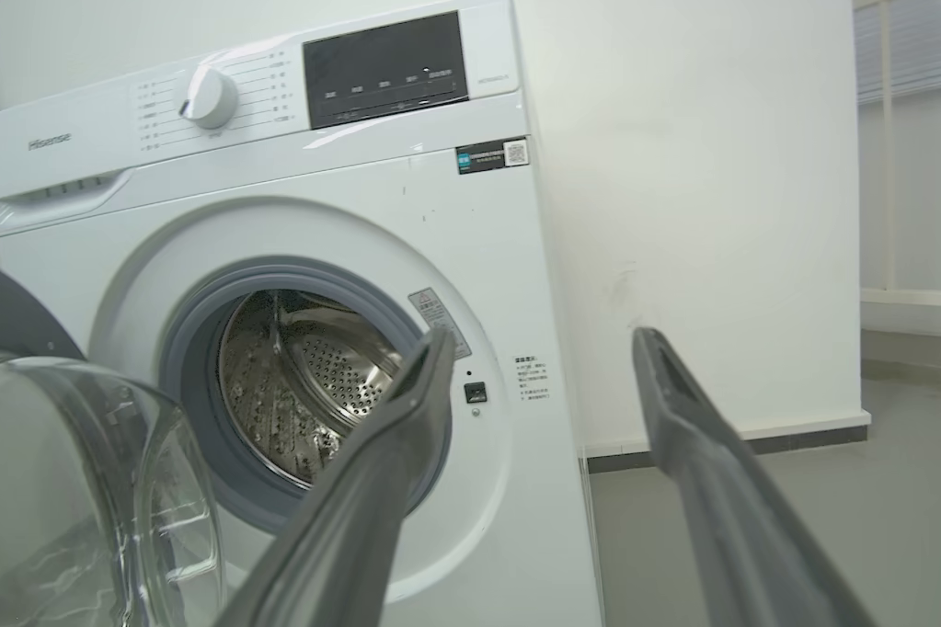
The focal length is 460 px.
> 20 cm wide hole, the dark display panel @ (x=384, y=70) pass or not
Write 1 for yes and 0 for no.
1
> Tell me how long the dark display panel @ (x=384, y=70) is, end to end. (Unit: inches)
About 5.9 in.
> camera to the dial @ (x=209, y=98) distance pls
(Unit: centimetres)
It's about 41.4 cm away.
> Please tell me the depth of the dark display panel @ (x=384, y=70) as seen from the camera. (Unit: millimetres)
Roughly 410 mm.
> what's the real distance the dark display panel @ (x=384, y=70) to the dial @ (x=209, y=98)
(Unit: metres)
roughly 0.166 m
